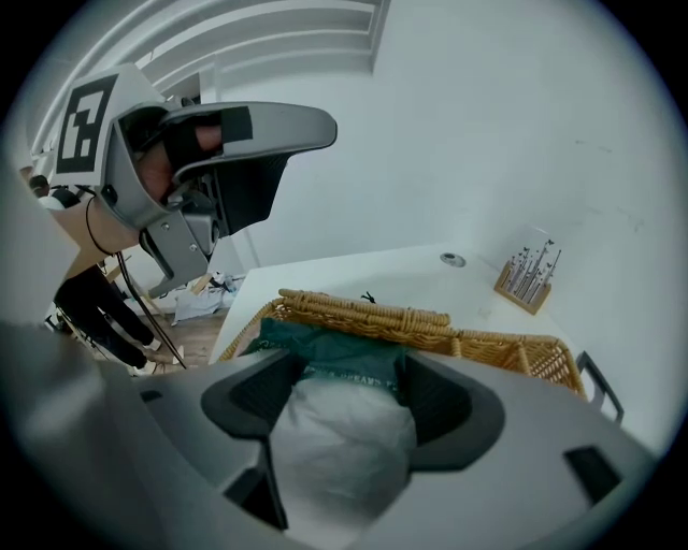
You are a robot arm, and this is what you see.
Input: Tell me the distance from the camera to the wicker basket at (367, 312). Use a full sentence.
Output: The wicker basket at (367, 312) is at a depth of 0.141 metres.
